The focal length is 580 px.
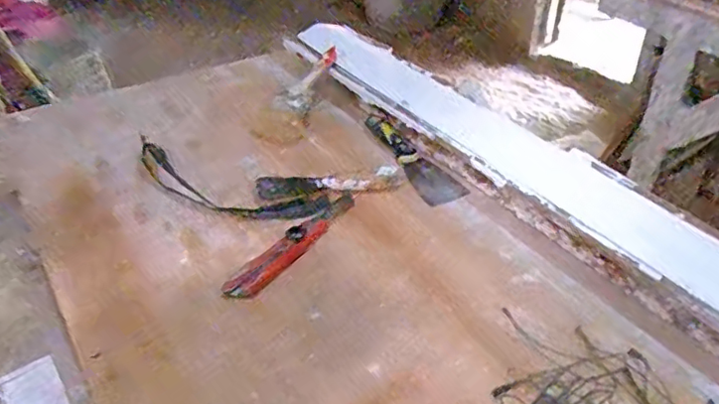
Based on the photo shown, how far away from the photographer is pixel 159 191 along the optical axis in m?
0.696

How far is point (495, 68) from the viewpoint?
106.30 inches

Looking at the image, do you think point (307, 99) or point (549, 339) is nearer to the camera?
point (549, 339)

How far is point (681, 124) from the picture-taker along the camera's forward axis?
4.450 feet

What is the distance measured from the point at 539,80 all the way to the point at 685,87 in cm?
135.9

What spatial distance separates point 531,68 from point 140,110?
224.0 cm

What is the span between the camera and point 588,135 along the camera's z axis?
230.9 centimetres

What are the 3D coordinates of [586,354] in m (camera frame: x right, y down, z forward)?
(0.201, 0.134, 0.525)

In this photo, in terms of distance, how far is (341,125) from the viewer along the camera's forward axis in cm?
80.4

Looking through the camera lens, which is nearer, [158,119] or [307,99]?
[307,99]

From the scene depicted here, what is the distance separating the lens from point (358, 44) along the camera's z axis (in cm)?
88.6

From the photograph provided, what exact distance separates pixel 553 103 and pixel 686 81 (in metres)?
1.204

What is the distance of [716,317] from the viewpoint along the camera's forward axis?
0.503m

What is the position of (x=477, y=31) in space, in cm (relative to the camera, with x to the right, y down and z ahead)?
(57.1, -83.1, 276.8)

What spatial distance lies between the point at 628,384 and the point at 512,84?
229.0 cm

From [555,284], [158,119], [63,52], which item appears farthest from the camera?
[158,119]

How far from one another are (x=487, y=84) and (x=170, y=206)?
2.177m

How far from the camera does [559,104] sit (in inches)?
98.02

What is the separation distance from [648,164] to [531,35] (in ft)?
4.593

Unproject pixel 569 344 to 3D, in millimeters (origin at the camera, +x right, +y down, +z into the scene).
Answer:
(189, 128, 534)

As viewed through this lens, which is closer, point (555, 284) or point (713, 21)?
point (555, 284)

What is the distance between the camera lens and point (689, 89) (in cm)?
131.3

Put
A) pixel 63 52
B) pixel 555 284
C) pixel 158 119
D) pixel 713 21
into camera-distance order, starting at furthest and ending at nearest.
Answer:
pixel 713 21 → pixel 158 119 → pixel 63 52 → pixel 555 284
